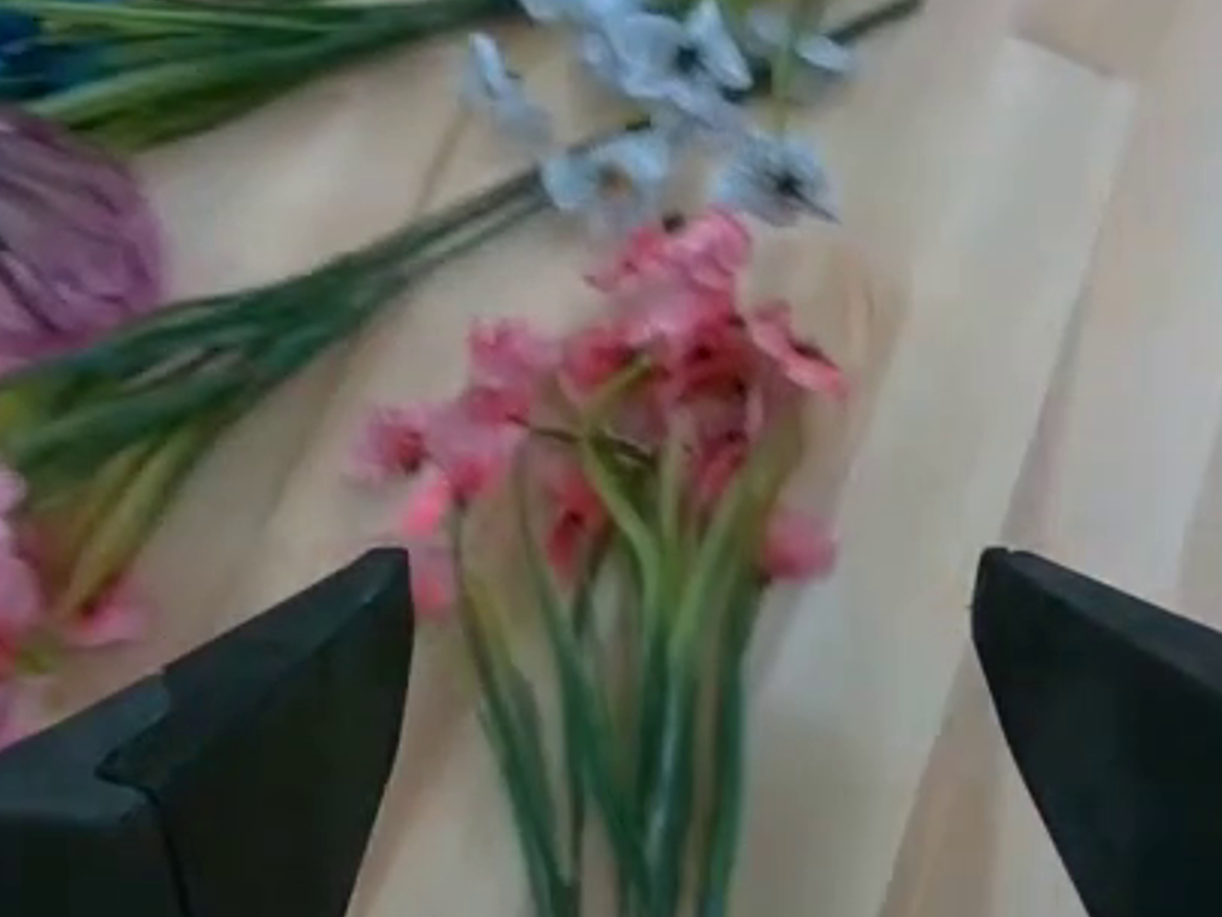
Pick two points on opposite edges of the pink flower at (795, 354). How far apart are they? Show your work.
Physical size ≈ 2.7 cm
Opposite edges: (758, 311), (829, 394)
Apparent size = sqrt((829 - 758)^2 + (394 - 311)^2) = 109 px
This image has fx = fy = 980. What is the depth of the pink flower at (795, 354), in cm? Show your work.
Distance = focal length * physical size / apparent size = 980 * 2.7 / 109 = 24.3 cm
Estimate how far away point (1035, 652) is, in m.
0.09
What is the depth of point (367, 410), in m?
0.27
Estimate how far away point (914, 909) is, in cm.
23.7
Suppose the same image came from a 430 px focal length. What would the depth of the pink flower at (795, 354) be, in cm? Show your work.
Distance = focal length * physical size / apparent size = 430 * 2.7 / 109 = 10.7 cm
